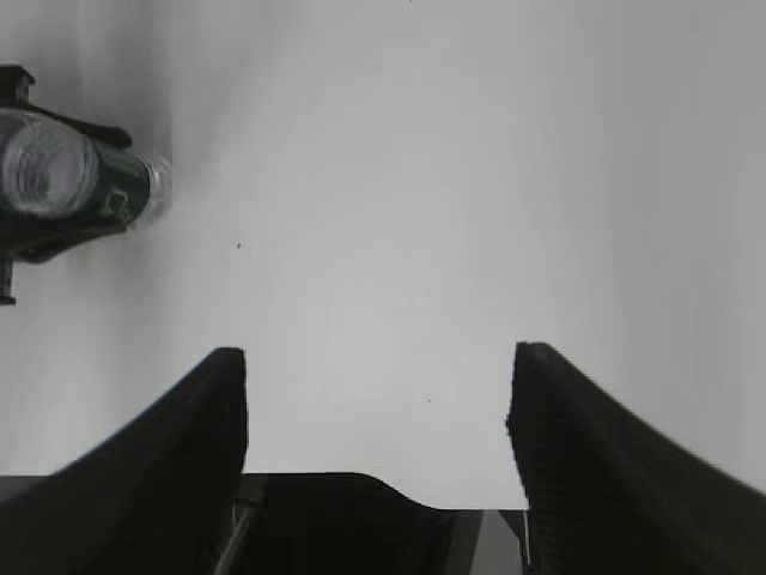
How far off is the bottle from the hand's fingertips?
Around 28.3 centimetres to the bottle.
